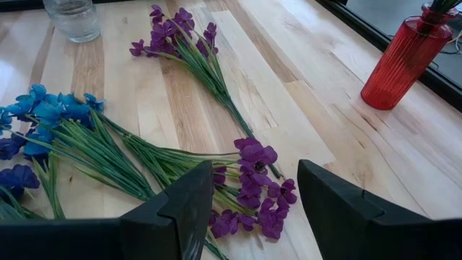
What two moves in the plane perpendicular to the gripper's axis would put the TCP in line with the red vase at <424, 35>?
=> right: 8.0 in and up: 2.6 in
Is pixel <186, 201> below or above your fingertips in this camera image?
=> below
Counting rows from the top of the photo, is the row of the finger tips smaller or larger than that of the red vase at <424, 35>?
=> larger
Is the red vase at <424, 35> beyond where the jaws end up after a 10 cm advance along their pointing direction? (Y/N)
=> Y
